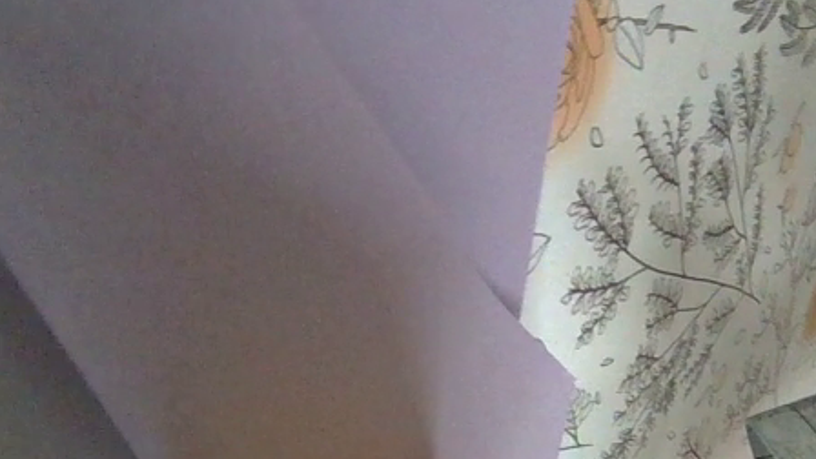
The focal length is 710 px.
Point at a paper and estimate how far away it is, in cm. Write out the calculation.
Pixel: (206, 214)
Endpoints: (26, 289), (334, 71)
Size in pixels = √((334 - 26)² + (289 - 71)²) = 377 px
True size ≈ 3.5 cm
Depth = focal length × true size / size in pixels = 710 × 3.5 / 377 = 6.6 cm
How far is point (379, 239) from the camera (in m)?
0.083
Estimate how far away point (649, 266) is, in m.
0.147
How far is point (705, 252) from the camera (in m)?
0.167
